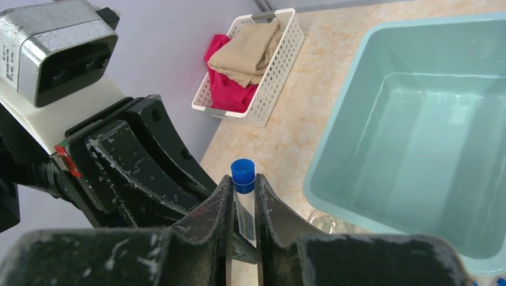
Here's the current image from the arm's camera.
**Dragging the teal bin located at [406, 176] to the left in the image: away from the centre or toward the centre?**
toward the centre

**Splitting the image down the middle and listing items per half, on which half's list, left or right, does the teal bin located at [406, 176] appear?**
right

